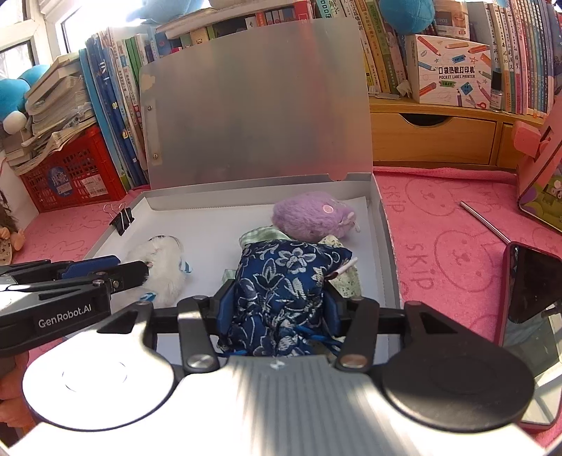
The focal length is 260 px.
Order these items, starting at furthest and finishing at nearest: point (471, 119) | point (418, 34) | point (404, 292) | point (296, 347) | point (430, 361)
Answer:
point (471, 119) > point (418, 34) > point (404, 292) > point (296, 347) > point (430, 361)

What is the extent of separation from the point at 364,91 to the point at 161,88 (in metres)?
0.275

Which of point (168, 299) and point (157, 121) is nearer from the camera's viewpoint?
point (168, 299)

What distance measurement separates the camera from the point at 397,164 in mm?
329

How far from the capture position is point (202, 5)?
1.064ft

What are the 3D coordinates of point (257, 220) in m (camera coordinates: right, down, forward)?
(-0.022, -0.003, 0.280)

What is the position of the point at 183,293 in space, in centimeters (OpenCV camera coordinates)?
(-8.4, 6.2, 21.7)

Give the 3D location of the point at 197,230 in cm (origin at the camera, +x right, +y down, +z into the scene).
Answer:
(-9.2, 0.8, 28.6)

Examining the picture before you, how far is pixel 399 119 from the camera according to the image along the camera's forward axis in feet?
0.960

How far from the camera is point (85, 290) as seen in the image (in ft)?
0.351

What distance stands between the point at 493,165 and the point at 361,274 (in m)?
0.302

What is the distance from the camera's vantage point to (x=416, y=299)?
0.583 feet

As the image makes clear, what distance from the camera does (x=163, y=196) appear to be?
1.066ft

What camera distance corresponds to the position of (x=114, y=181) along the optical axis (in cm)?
39.4

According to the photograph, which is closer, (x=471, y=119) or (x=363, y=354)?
(x=363, y=354)

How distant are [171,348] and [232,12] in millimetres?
387

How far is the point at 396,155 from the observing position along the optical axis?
32.1 centimetres

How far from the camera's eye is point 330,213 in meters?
0.204

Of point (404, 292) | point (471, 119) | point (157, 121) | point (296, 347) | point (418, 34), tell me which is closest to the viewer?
point (296, 347)

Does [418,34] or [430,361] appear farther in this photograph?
[418,34]

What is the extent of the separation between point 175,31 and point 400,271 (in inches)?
16.09

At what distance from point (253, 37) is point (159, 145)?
199 millimetres

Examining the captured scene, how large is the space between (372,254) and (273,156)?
0.180m
